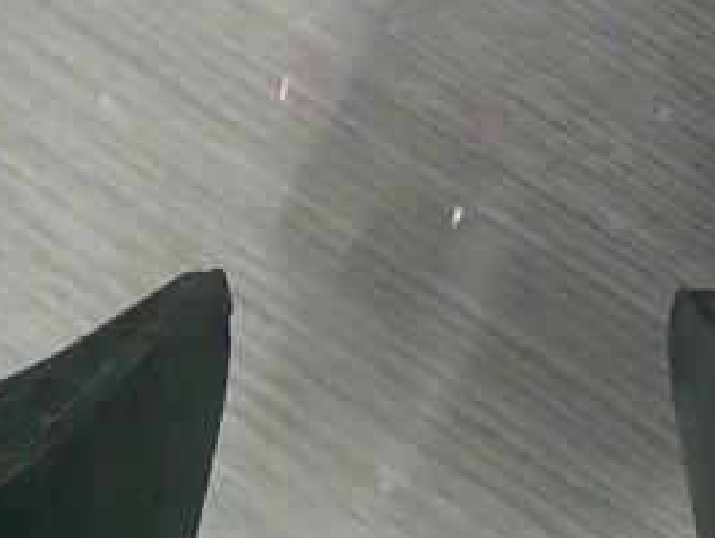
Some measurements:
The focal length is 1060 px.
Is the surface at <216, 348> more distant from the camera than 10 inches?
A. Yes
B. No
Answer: B
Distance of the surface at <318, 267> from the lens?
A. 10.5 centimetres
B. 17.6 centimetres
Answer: B
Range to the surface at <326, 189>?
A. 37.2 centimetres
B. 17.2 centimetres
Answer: B
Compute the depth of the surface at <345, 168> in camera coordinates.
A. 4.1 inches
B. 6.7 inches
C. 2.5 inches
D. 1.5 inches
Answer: B
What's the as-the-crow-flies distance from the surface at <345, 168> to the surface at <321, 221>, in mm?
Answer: 10 millimetres.
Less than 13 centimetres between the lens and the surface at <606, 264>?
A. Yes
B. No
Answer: B
